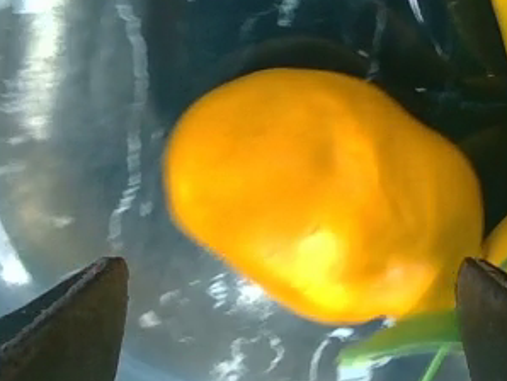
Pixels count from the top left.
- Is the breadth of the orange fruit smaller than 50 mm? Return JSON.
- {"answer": false}
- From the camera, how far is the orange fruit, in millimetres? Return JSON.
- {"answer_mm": 163}
